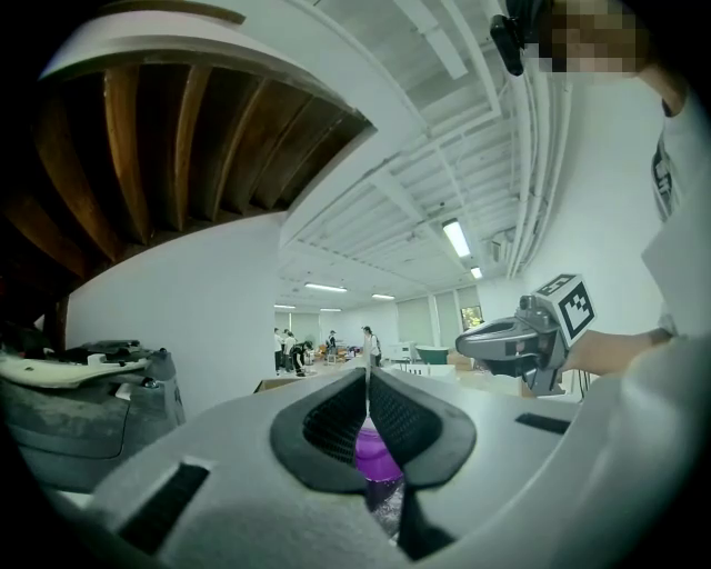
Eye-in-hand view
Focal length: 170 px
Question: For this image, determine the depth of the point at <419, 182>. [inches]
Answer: It's roughly 61.4 in from the lens.

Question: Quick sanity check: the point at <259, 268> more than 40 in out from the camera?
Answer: yes

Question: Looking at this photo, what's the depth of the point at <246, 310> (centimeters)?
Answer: Around 125.4 cm.

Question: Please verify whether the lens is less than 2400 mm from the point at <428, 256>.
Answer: no

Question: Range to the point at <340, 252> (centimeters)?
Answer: Maybe 300.2 cm.

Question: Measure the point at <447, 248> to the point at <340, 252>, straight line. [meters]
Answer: Just about 1.843 m.

